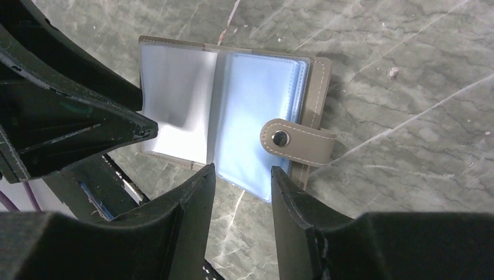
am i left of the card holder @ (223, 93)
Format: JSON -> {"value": false}
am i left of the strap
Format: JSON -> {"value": true}
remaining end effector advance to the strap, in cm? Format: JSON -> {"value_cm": 0.7}
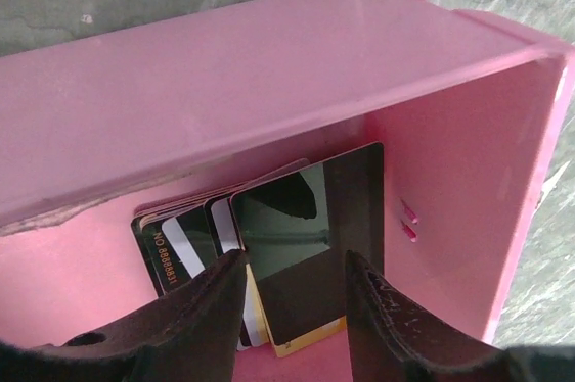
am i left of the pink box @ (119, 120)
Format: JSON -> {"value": false}
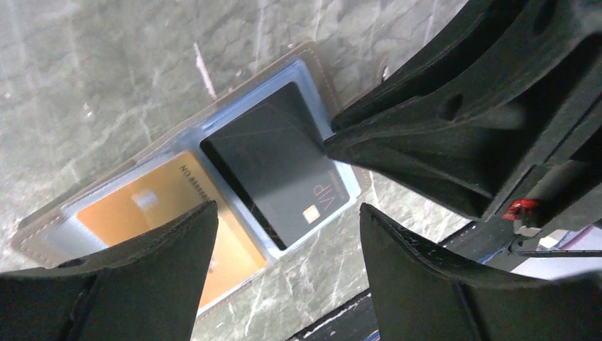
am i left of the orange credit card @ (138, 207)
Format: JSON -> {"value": false}
